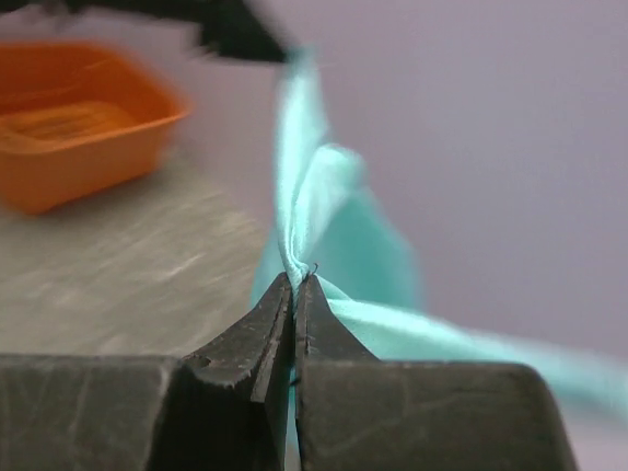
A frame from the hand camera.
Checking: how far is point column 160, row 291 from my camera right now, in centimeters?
The depth is 69.4 centimeters.
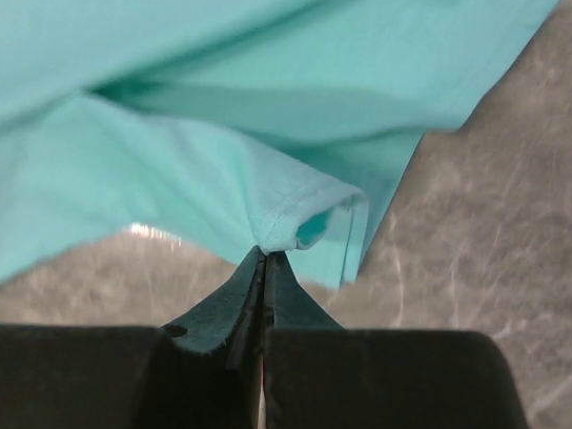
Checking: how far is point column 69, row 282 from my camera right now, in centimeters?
The depth is 30.1 centimeters.
